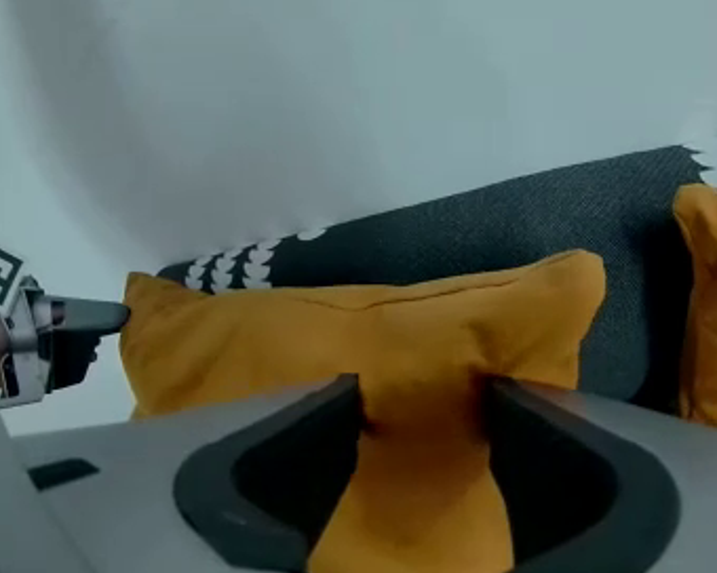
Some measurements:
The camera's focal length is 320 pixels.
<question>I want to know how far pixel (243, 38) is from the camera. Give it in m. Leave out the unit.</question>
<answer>0.206</answer>
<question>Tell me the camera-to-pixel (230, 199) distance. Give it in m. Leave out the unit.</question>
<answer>0.357</answer>
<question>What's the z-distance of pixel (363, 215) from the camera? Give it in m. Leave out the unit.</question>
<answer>0.323</answer>
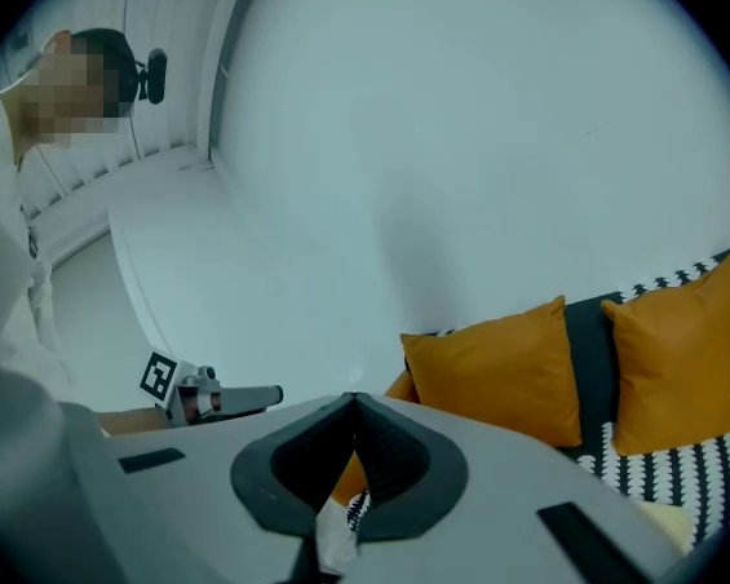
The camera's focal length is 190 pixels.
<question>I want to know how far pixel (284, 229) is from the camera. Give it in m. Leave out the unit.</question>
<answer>1.133</answer>
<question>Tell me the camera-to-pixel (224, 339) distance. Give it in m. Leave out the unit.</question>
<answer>1.095</answer>
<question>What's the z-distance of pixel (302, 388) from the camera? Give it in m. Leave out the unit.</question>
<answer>1.290</answer>
